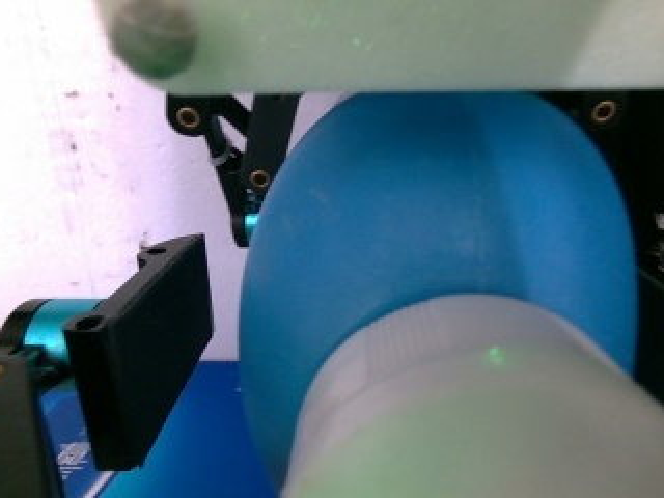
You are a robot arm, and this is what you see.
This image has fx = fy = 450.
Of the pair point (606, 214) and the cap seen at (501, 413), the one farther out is point (606, 214).
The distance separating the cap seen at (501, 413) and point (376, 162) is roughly four centimetres.
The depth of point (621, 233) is seven centimetres.
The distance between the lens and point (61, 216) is thirty centimetres.
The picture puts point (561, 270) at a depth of seven centimetres.
